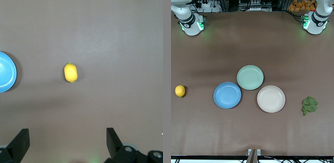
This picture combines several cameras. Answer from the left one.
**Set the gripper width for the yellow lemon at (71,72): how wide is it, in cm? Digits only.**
5.7

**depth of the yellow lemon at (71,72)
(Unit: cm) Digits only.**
57.6

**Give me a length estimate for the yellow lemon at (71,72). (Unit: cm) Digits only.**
9.3

